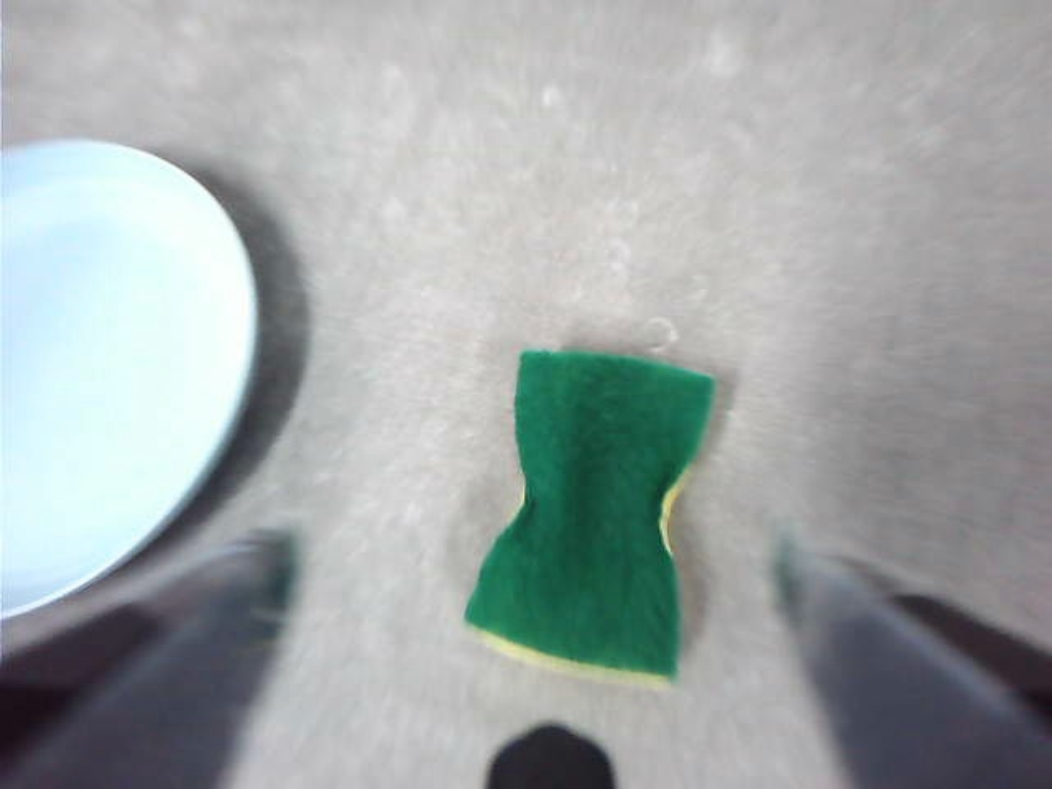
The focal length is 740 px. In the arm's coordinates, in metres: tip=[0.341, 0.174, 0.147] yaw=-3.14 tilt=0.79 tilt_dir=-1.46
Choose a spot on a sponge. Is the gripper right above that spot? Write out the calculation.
Sponge: pixel (579, 590)
Spot straight below the gripper: (571, 611)
Error right in the picture ≈ 0.002 m
Error up in the picture ≈ 0.006 m
Picture right, in the arm's axes = (cos(yaw), sin(yaw)) = (cos(-3.14), sin(-3.14)) = (-1.000, -0.002)
Picture up, in the arm's axes = (-sin(yaw), cos(yaw)) = (0.002, -1.000)
Move = error right × picture right + error up × picture up = 0.002 × (-1.000, -0.002) + 0.006 × (0.002, -1.000) = (-0.002, -0.006) m
Target = tip + move = (0.341, 0.174) + (-0.002, -0.006) = (0.339, 0.168) m
Length of the move = √((-0.002)² + (-0.006)²) = 0.006 m
Lined up (within 0.02 m)? 0.006 < 0.02, so yes
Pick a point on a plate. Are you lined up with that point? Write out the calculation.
Plate: pixel (129, 288)
Spot straight below the gripper: (571, 611)
Error right in the picture ≈ -0.191 m
Error up in the picture ≈ 0.137 m
Picture right, in the arm's axes = (cos(yaw), sin(yaw)) = (cos(-3.14), sin(-3.14)) = (-1.000, -0.002)
Picture up, in the arm's axes = (-sin(yaw), cos(yaw)) = (0.002, -1.000)
Move = error right × picture right + error up × picture up = -0.191 × (-1.000, -0.002) + 0.137 × (0.002, -1.000) = (0.191, -0.137) m
Target = tip + move = (0.341, 0.174) + (0.191, -0.137) = (0.532, 0.037) m
Length of the move = √(0.191² + (-0.137)²) = 0.235 m
Lined up (within 0.02 m)? 0.235 ≥ 0.02, so no
